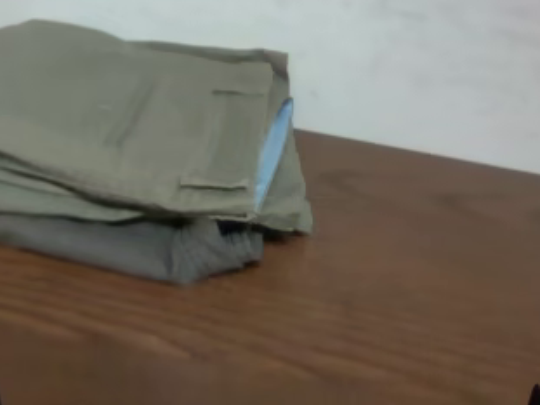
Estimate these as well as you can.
Of the surface at (146,379) and the surface at (358,277), the more remote from the camera is the surface at (358,277).
Of the surface at (61,14) and the surface at (94,272), the more remote from the camera is the surface at (61,14).
Of the surface at (495,84) and the surface at (363,308), the more remote from the camera is the surface at (495,84).
Relative to the camera, the surface at (485,358) sits at a depth of 35.5 cm.
distance from the surface at (358,277) to the surface at (94,272) is roughly 18.2 cm
The distance of the surface at (61,14) from the surface at (485,358) is about 49.1 cm.
The direct distance between the surface at (495,84) and the surface at (363,308) works out to 31.4 cm.
